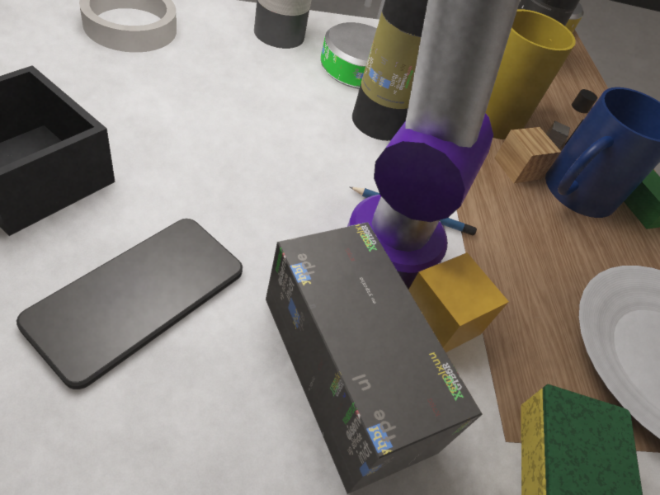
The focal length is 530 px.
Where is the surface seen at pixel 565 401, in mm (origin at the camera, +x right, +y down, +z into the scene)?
(154, 101, 345)

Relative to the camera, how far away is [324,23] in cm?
65.8

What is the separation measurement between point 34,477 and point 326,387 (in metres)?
0.167

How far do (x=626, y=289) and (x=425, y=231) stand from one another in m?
0.206

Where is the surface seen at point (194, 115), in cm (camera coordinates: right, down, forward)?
(-12.9, -12.6, 50.2)

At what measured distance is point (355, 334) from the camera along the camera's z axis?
305 mm

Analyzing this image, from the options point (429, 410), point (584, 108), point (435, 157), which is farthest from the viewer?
point (584, 108)

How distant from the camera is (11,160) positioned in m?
0.419

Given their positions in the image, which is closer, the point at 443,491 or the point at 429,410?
the point at 429,410

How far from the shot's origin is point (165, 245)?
1.286 feet

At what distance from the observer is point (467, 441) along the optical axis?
0.353m

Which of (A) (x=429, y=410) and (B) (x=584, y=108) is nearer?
(A) (x=429, y=410)

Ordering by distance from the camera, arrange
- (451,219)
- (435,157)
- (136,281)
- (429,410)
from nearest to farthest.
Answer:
(429,410), (435,157), (136,281), (451,219)

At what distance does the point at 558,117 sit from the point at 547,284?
269 mm

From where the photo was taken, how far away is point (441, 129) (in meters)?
0.316

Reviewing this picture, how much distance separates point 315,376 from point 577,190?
1.118ft

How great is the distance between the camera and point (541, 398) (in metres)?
0.351

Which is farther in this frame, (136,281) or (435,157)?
(136,281)

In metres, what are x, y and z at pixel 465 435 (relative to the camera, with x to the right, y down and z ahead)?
(0.092, 0.127, 0.356)

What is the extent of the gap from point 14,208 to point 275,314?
0.644ft

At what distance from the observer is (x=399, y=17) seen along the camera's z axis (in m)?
0.442

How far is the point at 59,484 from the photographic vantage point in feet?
0.950

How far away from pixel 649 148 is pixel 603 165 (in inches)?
1.53
